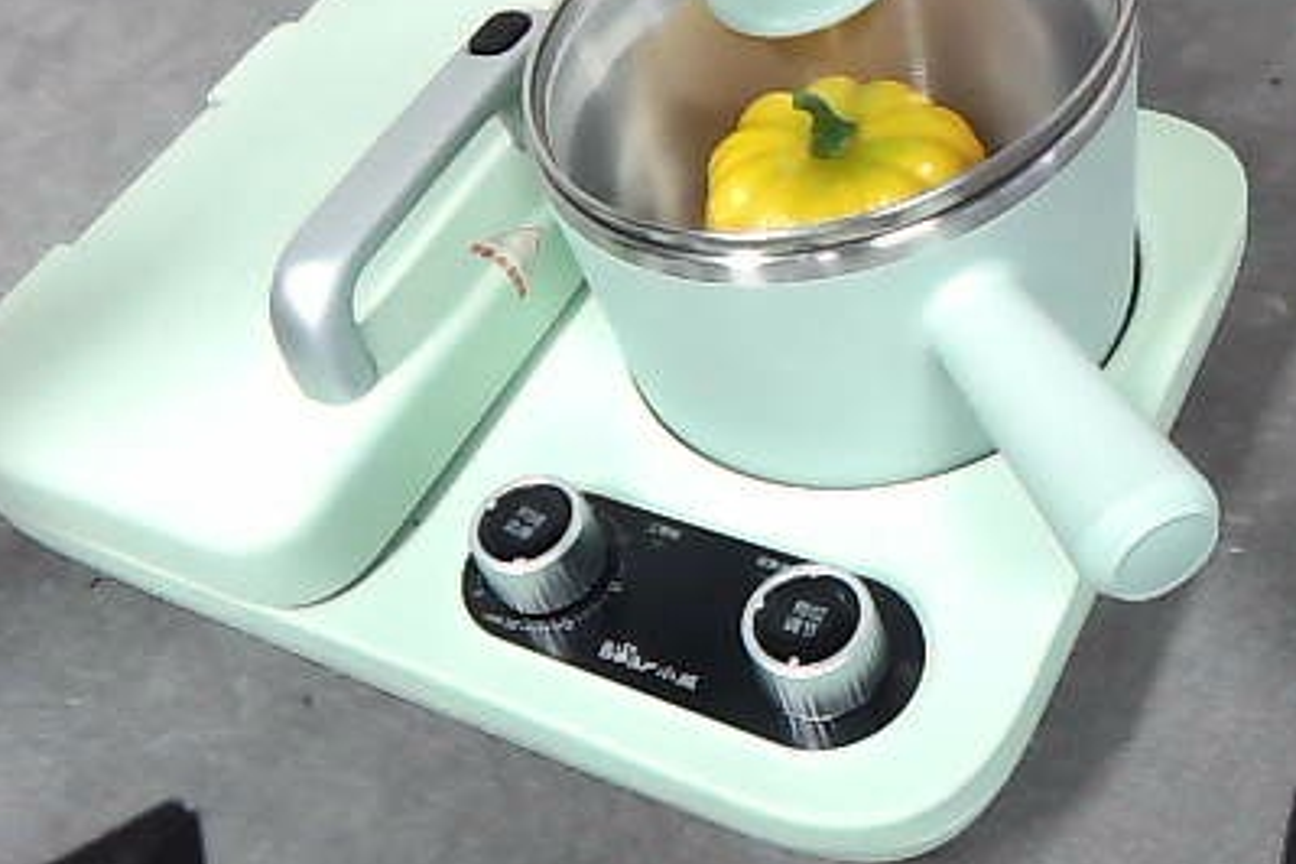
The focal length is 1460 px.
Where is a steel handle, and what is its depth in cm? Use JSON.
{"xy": [319, 264], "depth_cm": 39.6}
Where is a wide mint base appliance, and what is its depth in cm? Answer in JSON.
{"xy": [488, 534], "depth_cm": 38.7}
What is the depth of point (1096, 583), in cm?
29.2
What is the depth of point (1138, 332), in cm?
40.4
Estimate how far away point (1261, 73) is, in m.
0.54
